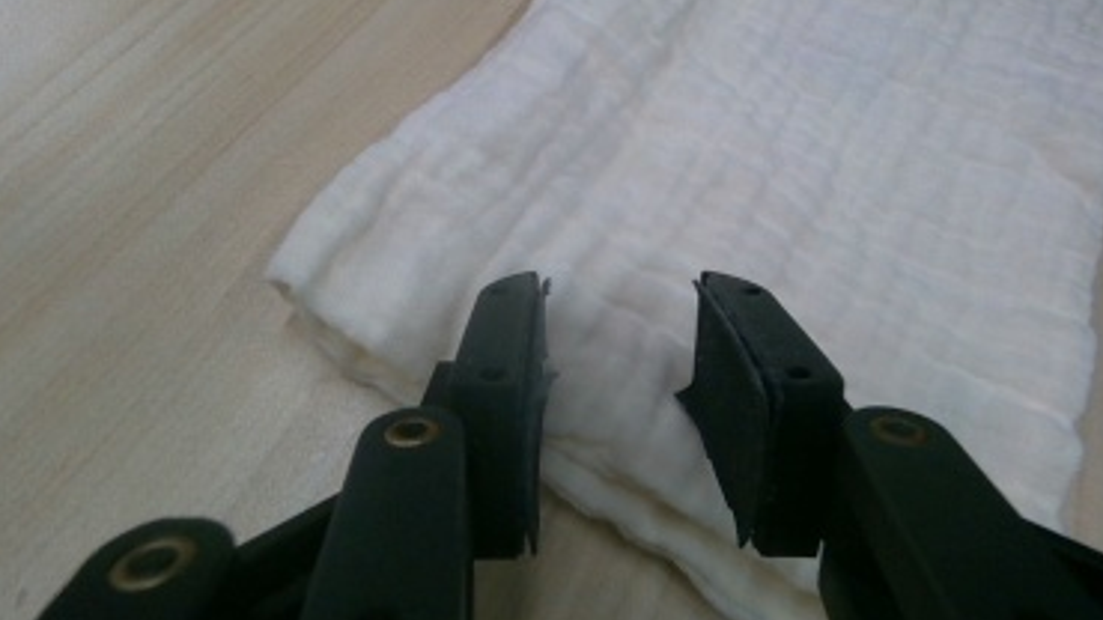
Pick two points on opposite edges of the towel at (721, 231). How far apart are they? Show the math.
Actual span: about 16.4 cm
Endpoints: (359, 157), (1089, 307)
Span in the image = sqrt((1089 - 359)^2 + (307 - 157)^2) = 745 px
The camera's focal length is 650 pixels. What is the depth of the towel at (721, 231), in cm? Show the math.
Depth = focal length * actual span / span in the image = 650 * 16.4 / 745 = 14.3 cm
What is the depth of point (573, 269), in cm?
12.5
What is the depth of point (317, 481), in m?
0.105
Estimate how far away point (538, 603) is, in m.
0.104
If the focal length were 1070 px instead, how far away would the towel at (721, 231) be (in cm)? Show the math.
Depth = focal length * actual span / span in the image = 1070 * 16.4 / 745 = 23.6 cm
